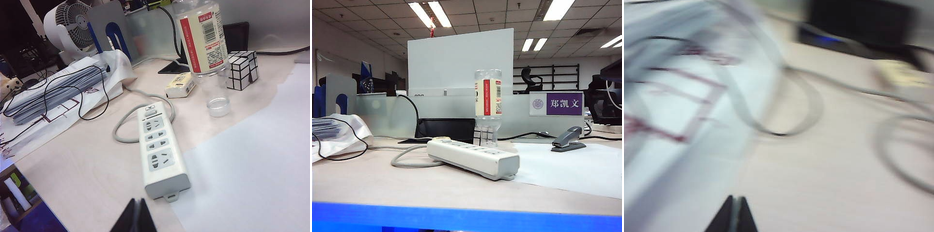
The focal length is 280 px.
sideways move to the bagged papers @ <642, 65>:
Left 4.9 inches.
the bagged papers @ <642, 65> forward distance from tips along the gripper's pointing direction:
8.4 inches.
